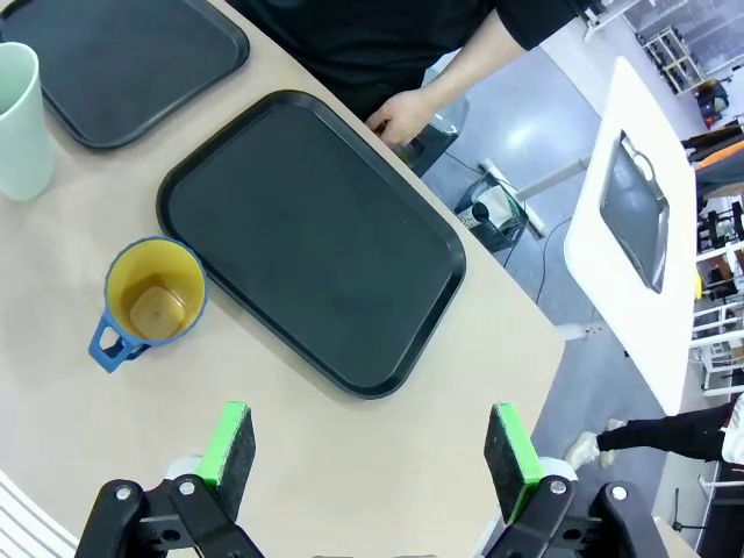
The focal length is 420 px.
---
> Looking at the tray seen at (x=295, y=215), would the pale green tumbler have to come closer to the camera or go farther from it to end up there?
Farther.
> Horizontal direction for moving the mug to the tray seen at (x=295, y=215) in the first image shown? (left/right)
Right.
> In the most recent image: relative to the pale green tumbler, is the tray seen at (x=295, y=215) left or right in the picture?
Right.
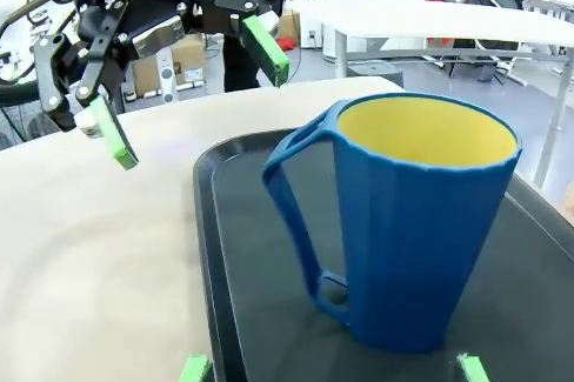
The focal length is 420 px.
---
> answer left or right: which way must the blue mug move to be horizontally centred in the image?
Left.
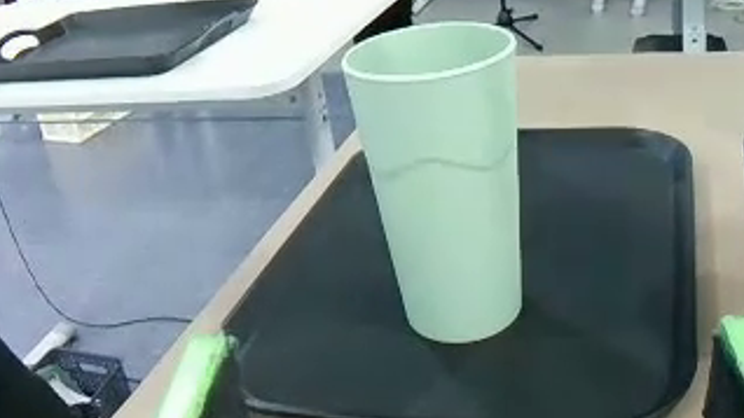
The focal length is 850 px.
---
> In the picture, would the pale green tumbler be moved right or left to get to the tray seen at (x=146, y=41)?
Left.
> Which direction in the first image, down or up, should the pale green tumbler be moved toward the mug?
Down.
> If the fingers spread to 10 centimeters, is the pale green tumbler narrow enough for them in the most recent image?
Yes.
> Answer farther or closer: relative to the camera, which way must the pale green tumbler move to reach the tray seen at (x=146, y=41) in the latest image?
Farther.
